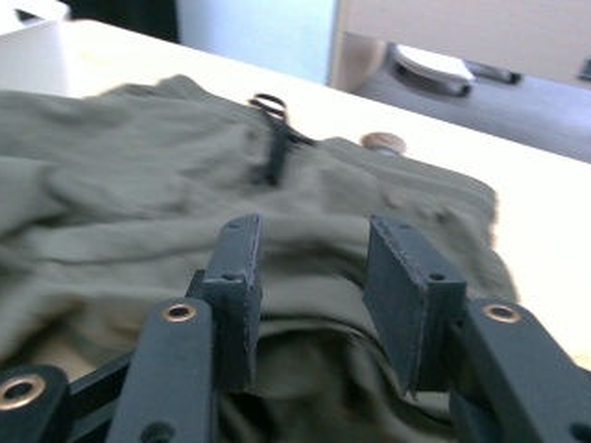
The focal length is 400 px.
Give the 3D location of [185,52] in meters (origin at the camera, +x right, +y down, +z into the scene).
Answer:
(-0.156, -0.239, 0.560)

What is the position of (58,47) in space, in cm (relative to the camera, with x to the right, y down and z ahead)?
(-22.7, -16.7, 37.3)

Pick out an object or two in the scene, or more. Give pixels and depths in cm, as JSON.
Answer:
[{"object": "fabric", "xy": [74, 202], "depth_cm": 23.7}]

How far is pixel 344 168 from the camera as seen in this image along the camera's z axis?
1.012 feet

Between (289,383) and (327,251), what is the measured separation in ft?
0.217

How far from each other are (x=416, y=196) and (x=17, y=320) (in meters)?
0.265

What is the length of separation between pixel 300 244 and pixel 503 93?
2056 millimetres

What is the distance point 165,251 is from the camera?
0.233 m

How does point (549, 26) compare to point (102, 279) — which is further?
point (549, 26)

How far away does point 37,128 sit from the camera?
31.8 cm

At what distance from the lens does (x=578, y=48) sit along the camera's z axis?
47.13 inches

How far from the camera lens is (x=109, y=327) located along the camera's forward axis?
198 mm

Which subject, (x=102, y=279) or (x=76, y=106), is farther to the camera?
(x=76, y=106)

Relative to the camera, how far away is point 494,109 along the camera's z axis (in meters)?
1.787

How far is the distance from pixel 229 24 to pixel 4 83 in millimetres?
1540

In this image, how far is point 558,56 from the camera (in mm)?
1232

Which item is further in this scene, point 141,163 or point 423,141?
point 423,141

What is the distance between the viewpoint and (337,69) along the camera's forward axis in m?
1.610
